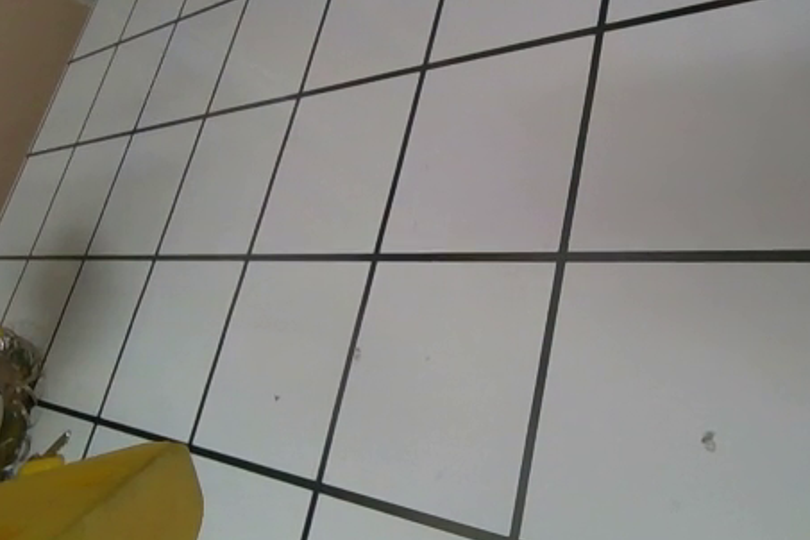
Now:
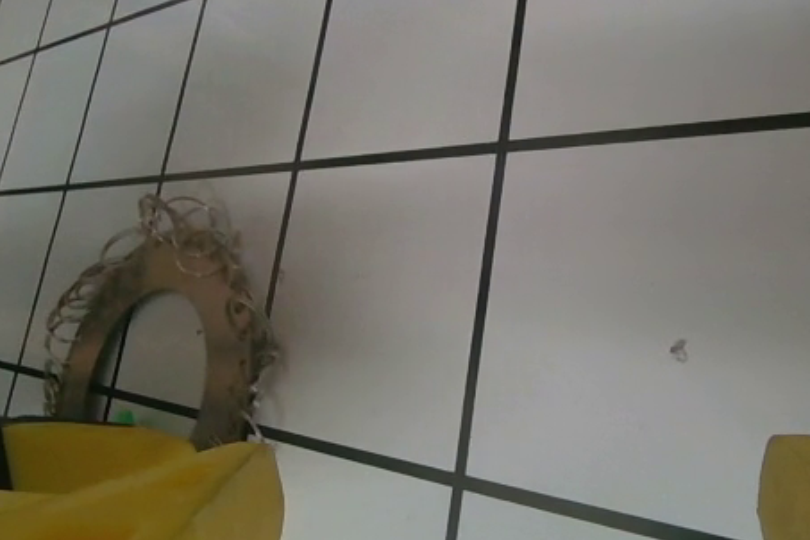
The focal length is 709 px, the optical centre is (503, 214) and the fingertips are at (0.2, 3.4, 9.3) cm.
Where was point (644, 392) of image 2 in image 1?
[678, 476]
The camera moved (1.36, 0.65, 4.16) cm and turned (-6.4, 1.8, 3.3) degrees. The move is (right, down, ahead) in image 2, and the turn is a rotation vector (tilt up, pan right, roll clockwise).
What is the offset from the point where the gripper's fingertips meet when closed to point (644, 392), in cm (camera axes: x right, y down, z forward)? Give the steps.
Same point in image 1: (678, 476)
Lens distortion: small
Corrected for the turn = (678, 476) rotated by (6.4, -1.8, -3.3) degrees = (661, 378)
Shift in x = 661 − 644 = 17 px
Pixels from centre = 661 − 503 = 158 px
Depth = (focal length × move right − pixels from centre × move ahead) / shift = (709 × 1.36 − 158 × 4.16) / 17 = (964.24 − 657.28) / 17 = 306.96 / 17 = 18.1 cm
Right of the camera = (x − centre x) × depth / focal length = (644 − 503) × 18.1 / 709 = 3.6 cm
Down from the camera = (y − centre y) × depth / focal length = (392 − 214) × 18.1 / 709 = 4.5 cm
From the fingertips = (right, down, depth) − fingertips = (3.6, 4.5, 18.1) − (0.2, 3.4, 9.3) = (3.4, 1.1, 8.8) cm
Between the fingers? no
